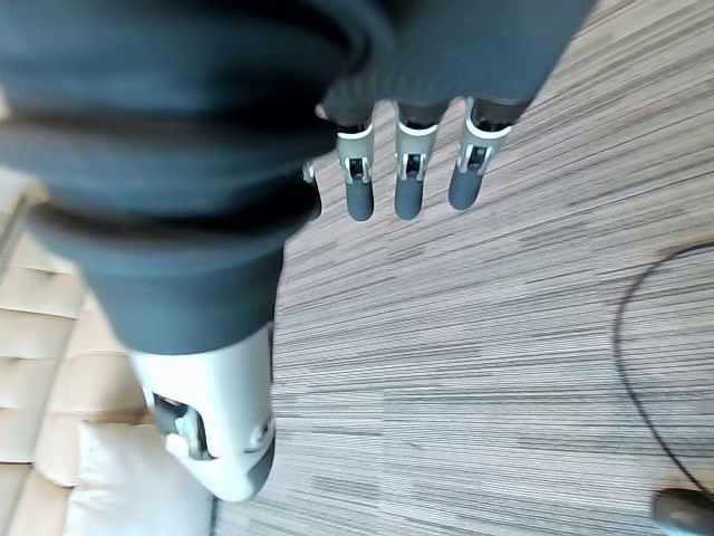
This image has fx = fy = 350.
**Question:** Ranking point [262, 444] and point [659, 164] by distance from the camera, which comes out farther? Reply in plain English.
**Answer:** Looks like point [659, 164].

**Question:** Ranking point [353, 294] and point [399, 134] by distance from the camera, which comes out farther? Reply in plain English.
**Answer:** Looks like point [353, 294].

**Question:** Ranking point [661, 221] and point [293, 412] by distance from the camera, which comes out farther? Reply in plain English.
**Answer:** Looks like point [293, 412].

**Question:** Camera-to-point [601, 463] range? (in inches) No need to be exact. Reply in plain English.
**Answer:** Around 21 inches.

